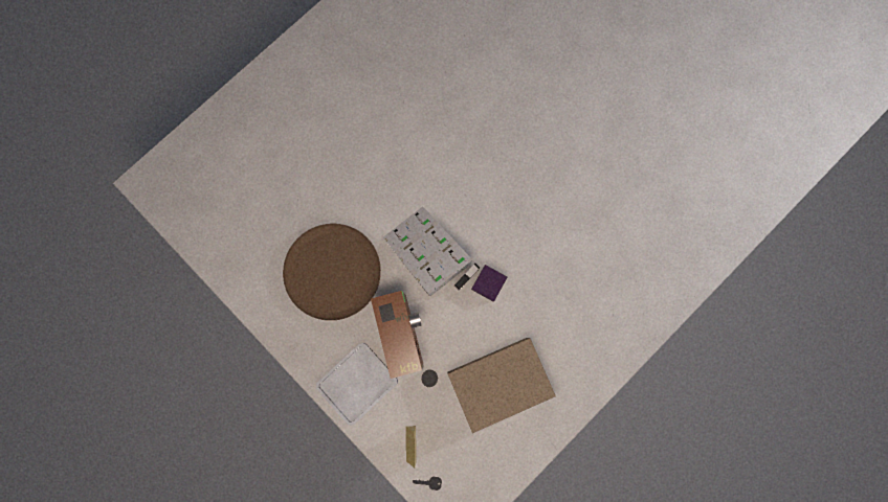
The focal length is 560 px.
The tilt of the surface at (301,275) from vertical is 90°.
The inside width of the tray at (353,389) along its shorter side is 9 cm.
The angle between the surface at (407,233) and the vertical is 62°.
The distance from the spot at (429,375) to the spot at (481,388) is 9 cm.
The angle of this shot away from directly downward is 8°.
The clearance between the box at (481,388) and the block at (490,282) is 8 cm.
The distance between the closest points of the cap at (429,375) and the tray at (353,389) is 4 cm.
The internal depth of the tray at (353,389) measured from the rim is 1 cm.
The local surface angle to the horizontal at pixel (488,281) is 0°.
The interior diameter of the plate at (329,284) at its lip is 18 cm.
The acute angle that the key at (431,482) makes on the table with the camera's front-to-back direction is 86°.
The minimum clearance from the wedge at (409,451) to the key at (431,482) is 3 cm.
